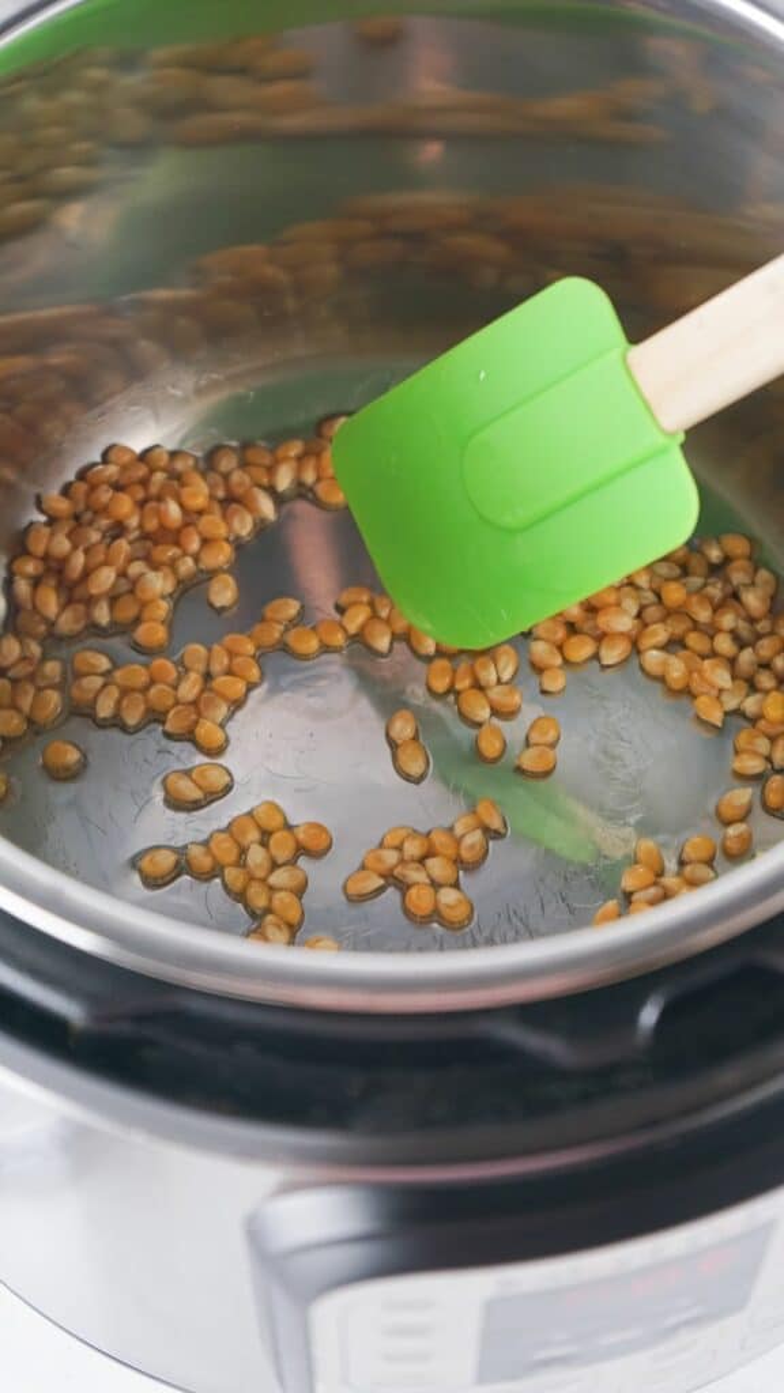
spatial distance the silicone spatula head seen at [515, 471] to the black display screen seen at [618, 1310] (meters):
0.20
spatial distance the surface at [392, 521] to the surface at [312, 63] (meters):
0.12
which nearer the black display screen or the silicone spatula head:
black display screen
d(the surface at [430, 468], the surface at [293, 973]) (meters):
0.20
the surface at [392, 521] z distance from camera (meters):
0.59
